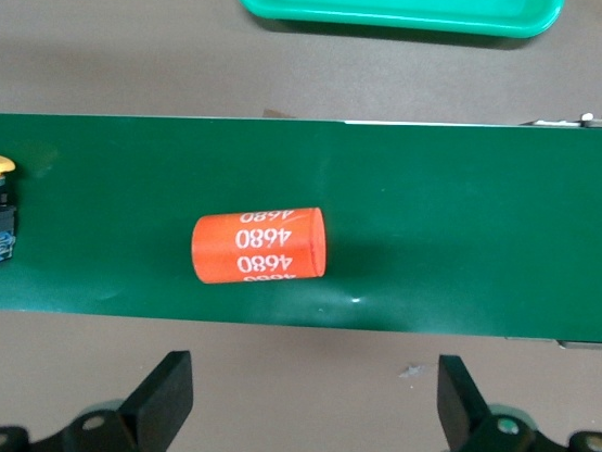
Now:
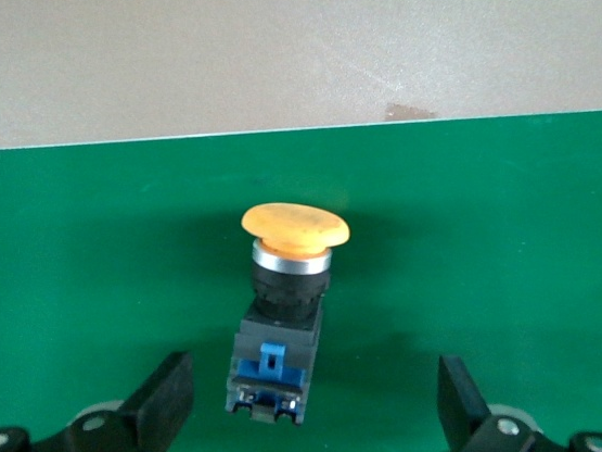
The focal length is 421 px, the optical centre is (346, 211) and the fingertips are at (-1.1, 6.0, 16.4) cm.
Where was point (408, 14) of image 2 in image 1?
[280, 52]
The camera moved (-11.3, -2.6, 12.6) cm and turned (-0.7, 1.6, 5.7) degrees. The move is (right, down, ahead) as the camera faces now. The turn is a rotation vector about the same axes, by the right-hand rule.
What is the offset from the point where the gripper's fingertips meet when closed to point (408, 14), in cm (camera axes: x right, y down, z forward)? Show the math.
In image 1: (280, 52)
Lens distortion: small
Without the rotation = (280, 52) rotated by (0.7, -1.6, -5.7) degrees = (252, 53)
Disparity in x = 252 - 408 = -156 px
Pixels from centre = 252 - 346 = -94 px
Depth = (focal length × move right - pixels from centre × move ahead) / disparity = (421 × (-11.3) - (-94) × 12.6) / (-156) = (-4757.3 - (-1184.4)) / (-156) = -3572.9 / (-156) = 22.9 cm
Right of the camera = (x - centre x) × depth / focal length = (408 - 346) × 22.9 / 421 = 3.4 cm
Down from the camera = (y - centre y) × depth / focal length = (14 - 211) × 22.9 / 421 = -10.7 cm
Offset = (right, down, depth) - fingertips = (3.4, -10.7, 22.9) - (-1.1, 6.0, 16.4) = (4.5, -16.7, 6.5) cm
Is that point where the fingertips would close? no
